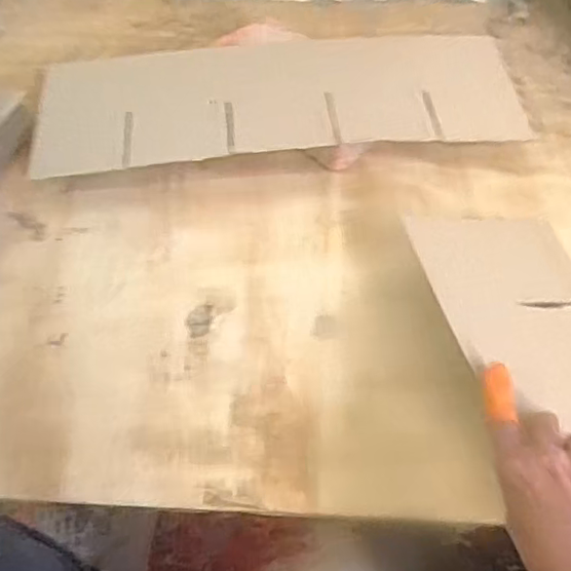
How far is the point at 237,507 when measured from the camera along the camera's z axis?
522 mm

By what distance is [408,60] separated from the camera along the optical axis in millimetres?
749

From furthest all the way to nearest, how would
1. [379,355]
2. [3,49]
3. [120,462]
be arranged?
[3,49] → [379,355] → [120,462]

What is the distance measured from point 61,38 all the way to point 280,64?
34.3 centimetres

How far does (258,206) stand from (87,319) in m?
0.23

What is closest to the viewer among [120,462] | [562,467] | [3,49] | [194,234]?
[562,467]

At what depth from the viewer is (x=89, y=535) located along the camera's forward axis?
0.61 m

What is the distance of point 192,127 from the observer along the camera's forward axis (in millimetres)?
697

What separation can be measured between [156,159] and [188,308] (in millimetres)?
177

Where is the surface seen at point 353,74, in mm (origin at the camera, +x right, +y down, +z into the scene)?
(83, -257, 734)

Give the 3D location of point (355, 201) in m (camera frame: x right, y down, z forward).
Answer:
(0.083, -0.098, 0.707)

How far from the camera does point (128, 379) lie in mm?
583

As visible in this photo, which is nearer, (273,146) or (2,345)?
(2,345)

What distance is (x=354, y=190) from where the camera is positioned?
2.352 feet

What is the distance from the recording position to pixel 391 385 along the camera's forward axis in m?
0.58

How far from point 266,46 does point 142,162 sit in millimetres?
231

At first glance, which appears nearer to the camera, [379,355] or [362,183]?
[379,355]

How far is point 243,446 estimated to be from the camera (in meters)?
0.55

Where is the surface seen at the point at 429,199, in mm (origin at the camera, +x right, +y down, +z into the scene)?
(170, -101, 710)

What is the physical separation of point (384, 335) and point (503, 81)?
362mm

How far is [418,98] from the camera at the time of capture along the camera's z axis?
2.364 feet

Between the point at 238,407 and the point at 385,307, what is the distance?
182 mm

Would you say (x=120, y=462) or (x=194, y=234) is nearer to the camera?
(x=120, y=462)
